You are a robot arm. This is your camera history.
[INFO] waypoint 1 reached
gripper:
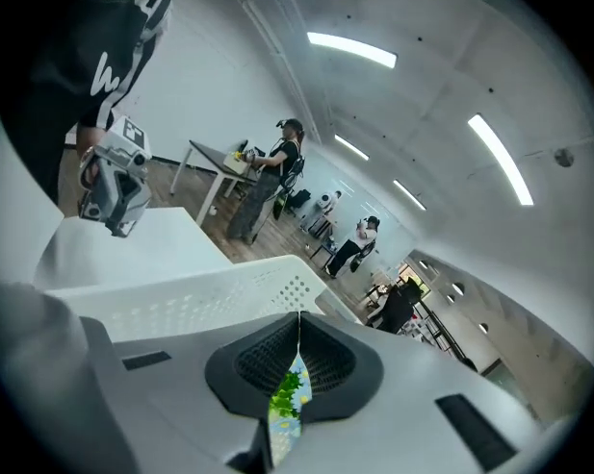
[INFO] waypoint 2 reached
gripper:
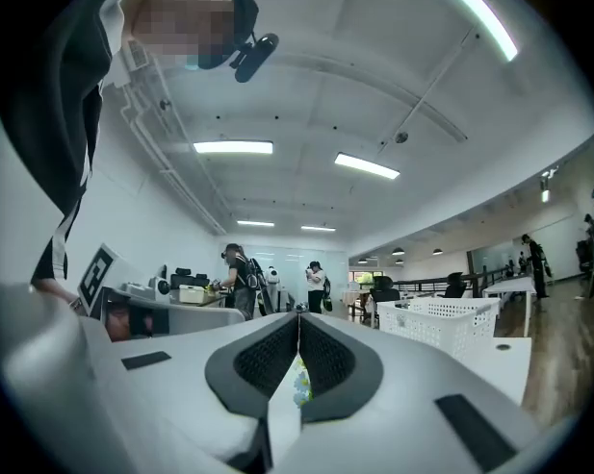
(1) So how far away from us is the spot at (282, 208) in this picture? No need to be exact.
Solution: 5.3 m.
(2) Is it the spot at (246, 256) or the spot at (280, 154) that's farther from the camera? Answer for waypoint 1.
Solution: The spot at (246, 256).
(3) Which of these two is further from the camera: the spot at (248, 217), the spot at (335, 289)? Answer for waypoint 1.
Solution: The spot at (335, 289).
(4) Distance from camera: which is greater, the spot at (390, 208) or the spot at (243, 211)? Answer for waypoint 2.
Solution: The spot at (243, 211).
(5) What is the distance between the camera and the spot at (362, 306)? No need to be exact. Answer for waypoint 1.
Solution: 2.9 m.
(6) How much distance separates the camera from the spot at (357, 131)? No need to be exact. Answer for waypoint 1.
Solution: 3.9 m.
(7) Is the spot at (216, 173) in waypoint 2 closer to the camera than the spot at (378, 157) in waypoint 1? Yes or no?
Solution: Yes.
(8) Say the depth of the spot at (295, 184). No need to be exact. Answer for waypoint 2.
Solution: 3.9 m.
